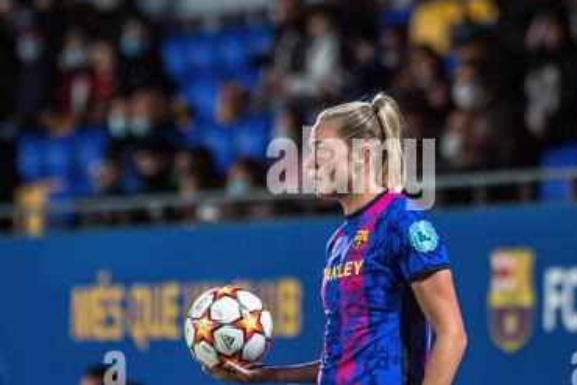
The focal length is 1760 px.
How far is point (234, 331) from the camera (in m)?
6.07
